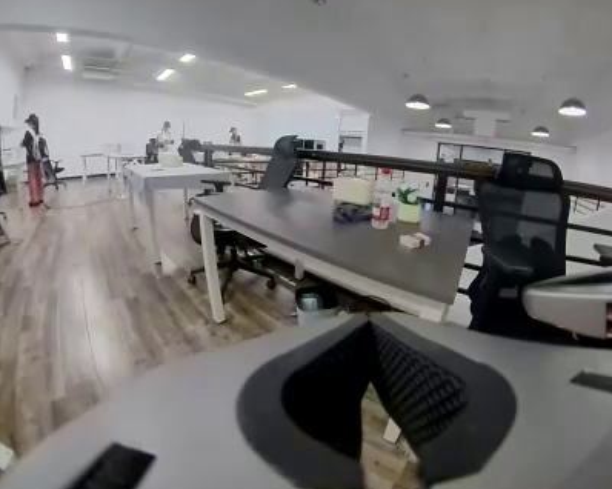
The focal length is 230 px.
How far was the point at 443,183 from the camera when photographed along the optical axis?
1.074 meters

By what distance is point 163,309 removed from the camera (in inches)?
56.63

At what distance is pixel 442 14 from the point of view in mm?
1679

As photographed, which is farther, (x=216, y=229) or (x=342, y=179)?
(x=216, y=229)

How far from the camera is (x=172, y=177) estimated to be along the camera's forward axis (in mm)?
1767

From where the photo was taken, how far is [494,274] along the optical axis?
20.78 inches

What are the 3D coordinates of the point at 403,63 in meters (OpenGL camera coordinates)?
(1.641, 3.237, -3.105)

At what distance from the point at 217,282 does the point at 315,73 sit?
3.357m

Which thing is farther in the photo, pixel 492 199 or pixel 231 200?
pixel 231 200

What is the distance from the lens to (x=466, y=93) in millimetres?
3454

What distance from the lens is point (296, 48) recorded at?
100.06 inches

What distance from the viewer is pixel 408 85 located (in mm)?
3816

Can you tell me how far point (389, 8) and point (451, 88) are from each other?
2.592 m

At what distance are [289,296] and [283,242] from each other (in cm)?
99.3

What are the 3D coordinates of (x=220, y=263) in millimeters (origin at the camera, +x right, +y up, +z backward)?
(-630, -150, -1742)

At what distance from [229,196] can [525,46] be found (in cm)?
420.3

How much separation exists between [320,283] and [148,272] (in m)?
1.370

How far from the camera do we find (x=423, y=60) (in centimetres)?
285.1

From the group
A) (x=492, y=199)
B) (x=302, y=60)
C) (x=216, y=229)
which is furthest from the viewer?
(x=302, y=60)

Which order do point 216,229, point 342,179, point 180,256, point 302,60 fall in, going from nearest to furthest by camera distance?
point 342,179 → point 216,229 → point 180,256 → point 302,60

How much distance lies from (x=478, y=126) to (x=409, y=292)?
565.9 cm

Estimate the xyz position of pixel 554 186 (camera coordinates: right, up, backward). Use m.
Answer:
(1.041, 0.202, -0.614)

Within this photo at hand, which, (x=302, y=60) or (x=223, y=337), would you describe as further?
(x=302, y=60)
